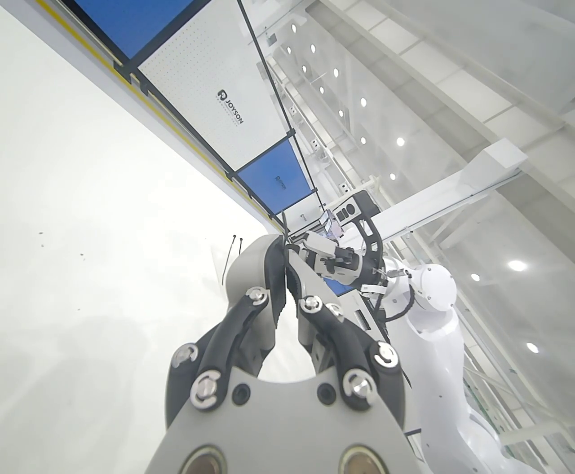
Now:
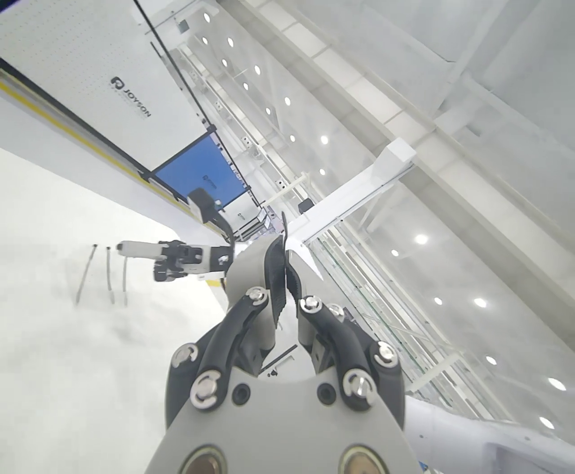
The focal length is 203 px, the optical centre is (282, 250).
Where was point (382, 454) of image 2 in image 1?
on the gripper
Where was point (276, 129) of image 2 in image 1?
[346, 131]
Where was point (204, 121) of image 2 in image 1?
[285, 125]
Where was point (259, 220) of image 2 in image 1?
[321, 222]
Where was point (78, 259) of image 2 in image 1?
[218, 244]
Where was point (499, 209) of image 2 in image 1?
out of view
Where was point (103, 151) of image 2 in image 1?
[199, 152]
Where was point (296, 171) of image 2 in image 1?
[363, 175]
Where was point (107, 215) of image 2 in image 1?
[229, 208]
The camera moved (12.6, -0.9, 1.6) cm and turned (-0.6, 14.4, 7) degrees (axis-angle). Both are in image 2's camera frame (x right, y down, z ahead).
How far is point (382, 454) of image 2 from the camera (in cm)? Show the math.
Same point in image 1: it moves with the camera, so can't triangulate
Estimated depth ≈ 4.7 cm
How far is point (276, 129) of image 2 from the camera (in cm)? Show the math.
Same point in image 1: (346, 131)
Lens distortion: small
With the camera's turn undone = (346, 131) rotated by (0.6, -14.4, -7) degrees = (279, 129)
Parallax in x = 279 − 276 = 3 px, too small to triangulate
Estimated depth ≈ 505.6 cm
